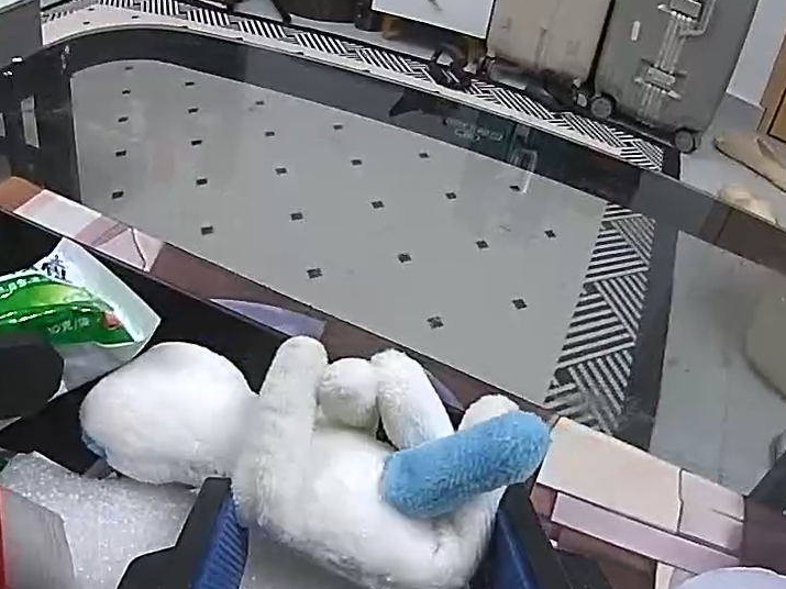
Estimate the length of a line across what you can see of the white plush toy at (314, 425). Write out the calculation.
True size: about 3.6 cm
Opposite edges: (264, 533), (345, 359)
Size in the image = sqrt((345 - 264)^2 + (533 - 359)^2) = 192 px
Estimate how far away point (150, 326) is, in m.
0.146
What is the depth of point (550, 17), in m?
1.583
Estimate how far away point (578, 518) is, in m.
0.225
